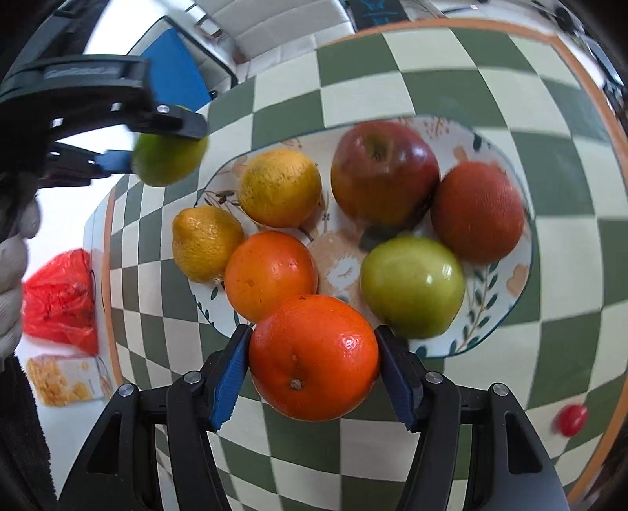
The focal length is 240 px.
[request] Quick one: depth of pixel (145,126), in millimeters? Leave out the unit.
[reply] 86
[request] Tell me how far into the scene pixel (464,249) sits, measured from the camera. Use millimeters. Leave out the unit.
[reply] 102
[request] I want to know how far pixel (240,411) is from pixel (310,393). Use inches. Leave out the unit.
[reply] 7.1
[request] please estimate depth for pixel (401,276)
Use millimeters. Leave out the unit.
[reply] 106
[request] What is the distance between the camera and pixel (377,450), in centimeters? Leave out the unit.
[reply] 15.8
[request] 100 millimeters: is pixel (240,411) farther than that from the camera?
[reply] yes
